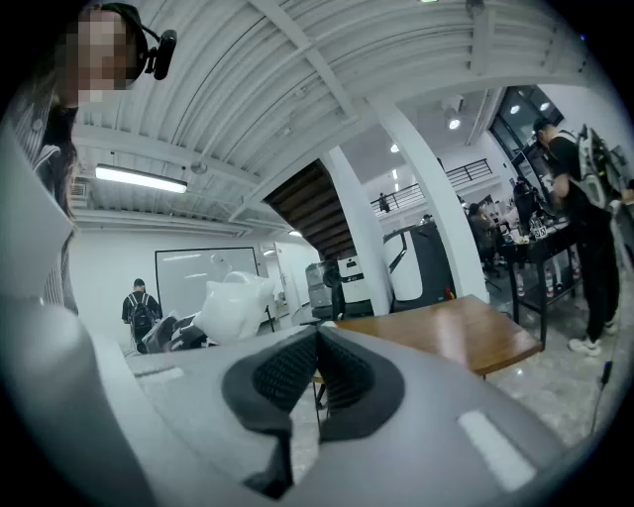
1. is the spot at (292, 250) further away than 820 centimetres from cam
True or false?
False
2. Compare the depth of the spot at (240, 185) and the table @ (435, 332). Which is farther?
The spot at (240, 185)
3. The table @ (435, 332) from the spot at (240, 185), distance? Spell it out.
Two hundred ninety centimetres
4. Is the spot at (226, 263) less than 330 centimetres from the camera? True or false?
True
